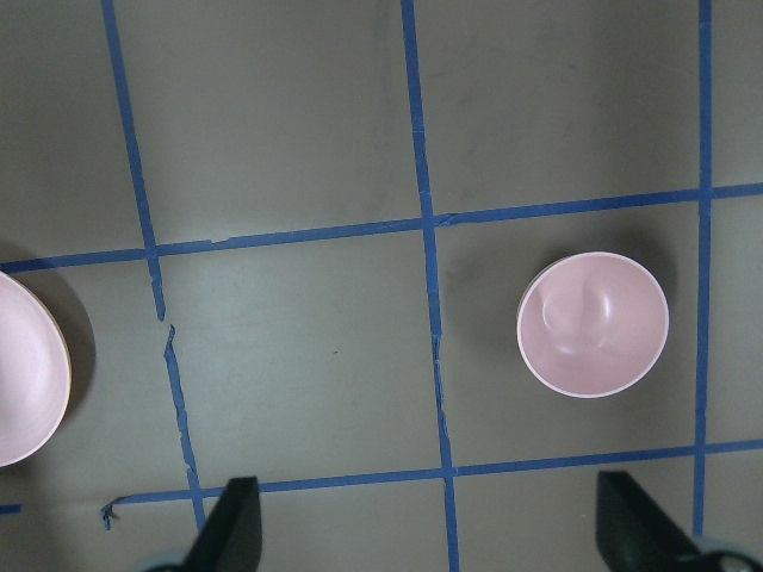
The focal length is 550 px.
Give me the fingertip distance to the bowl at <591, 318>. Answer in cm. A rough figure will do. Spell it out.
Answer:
thirty-seven centimetres
